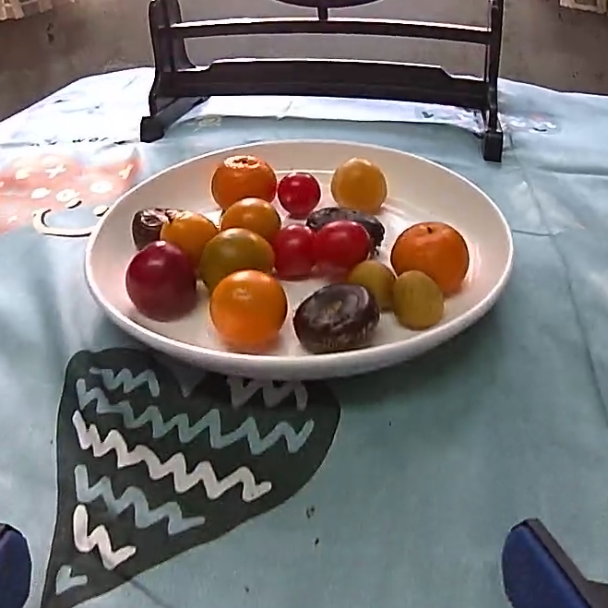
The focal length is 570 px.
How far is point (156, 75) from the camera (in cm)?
54.3
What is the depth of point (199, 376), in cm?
29.0
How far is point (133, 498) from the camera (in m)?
0.24
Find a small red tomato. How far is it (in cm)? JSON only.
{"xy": [157, 278], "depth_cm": 29.8}
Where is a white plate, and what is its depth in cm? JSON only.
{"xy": [423, 190], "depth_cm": 38.4}
